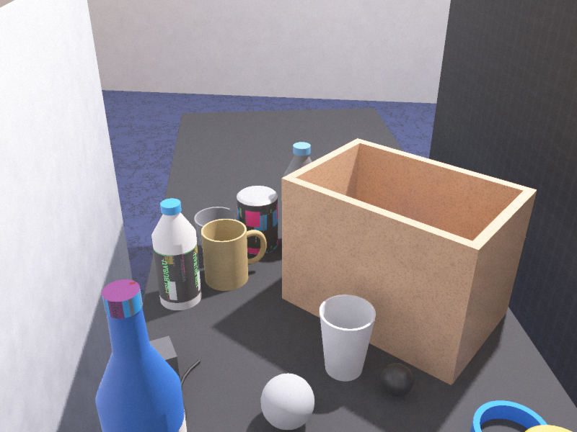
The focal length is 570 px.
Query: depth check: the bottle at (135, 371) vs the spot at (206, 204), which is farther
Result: spot at (206, 204)
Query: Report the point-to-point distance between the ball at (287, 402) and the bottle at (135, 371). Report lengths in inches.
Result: 9.7
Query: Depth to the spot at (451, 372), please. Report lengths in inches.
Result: 30.1
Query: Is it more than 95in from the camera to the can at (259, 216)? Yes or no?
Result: no
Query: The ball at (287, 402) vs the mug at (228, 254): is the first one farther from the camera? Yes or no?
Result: no
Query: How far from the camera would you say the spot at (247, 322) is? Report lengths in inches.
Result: 34.8
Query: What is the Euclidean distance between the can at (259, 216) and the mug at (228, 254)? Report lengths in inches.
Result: 4.5
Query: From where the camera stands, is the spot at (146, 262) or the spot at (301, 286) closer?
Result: spot at (301, 286)
